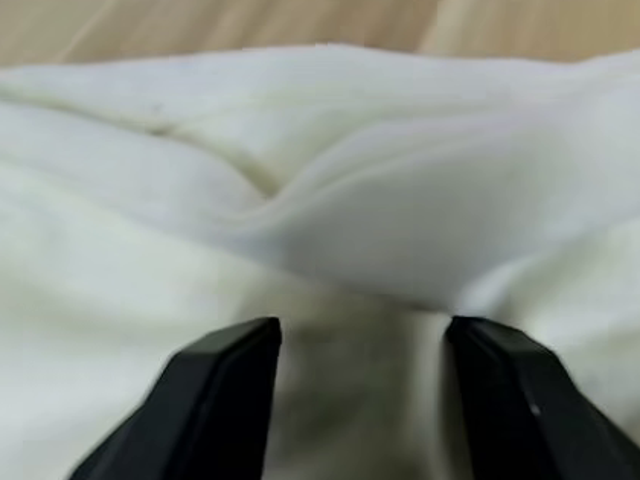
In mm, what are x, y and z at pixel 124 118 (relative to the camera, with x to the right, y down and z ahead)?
(-61, -38, 151)

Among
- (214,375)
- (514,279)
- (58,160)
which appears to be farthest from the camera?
(58,160)

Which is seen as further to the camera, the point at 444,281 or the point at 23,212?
the point at 23,212

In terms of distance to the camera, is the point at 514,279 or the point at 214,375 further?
the point at 514,279

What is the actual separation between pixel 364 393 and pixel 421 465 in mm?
17

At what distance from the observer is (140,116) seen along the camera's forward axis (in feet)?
0.49

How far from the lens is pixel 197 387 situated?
0.06 metres

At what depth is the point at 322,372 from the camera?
95 mm

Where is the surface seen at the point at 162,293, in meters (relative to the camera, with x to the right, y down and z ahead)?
(-0.039, 0.013, 0.114)

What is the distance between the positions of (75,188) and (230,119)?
1.86 inches

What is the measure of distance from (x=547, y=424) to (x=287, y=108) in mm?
104

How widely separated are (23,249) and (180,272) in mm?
52

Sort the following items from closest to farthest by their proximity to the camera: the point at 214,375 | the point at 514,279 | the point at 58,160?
the point at 214,375 < the point at 514,279 < the point at 58,160

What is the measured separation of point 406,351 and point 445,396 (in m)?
0.01

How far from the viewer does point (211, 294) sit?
11.0cm

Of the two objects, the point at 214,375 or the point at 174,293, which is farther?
the point at 174,293

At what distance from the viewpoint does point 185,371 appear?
0.223 feet

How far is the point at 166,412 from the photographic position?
6.1 cm

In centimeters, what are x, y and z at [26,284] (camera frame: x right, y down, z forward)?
(-7.9, 1.2, 12.5)

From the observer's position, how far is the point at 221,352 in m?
0.07

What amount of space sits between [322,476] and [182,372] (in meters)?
0.04

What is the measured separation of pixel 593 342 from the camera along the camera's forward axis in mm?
89

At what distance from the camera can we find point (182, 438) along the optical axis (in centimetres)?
5.8
